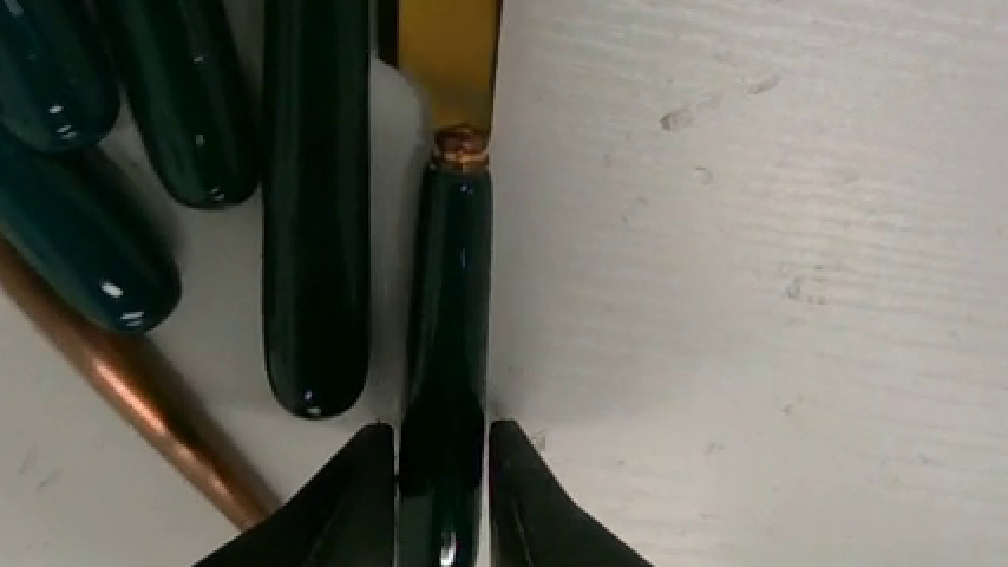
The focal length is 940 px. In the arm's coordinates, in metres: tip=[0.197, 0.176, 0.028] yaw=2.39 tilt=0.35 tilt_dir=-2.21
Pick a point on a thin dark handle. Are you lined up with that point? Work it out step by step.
Thin dark handle: pixel (440, 461)
Where the gripper would land: (441, 441)
Gap right in the image ≈ 0.001 m
Gap up in the image ≈ 0.001 m
Image right, in the arm's axes = (cos(yaw), sin(yaw)) = (cos(2.39), sin(2.39)) = (-0.731, 0.683)
Image up, in the arm's axes = (-sin(yaw), cos(yaw)) = (-0.683, -0.731)
Move = gap right * image right + gap up * image up = 0.001 * (-0.731, 0.683) + 0.001 * (-0.683, -0.731) = (-0.001, 0.000) m
Goal = tip + move = (0.197, 0.176) + (-0.001, 0.000) = (0.196, 0.176) m
Length of the move = sqrt((-0.001)^2 + 0.000^2) = 0.001 m
Lined up (within 0.02 m)? 0.001 < 0.02, so yes
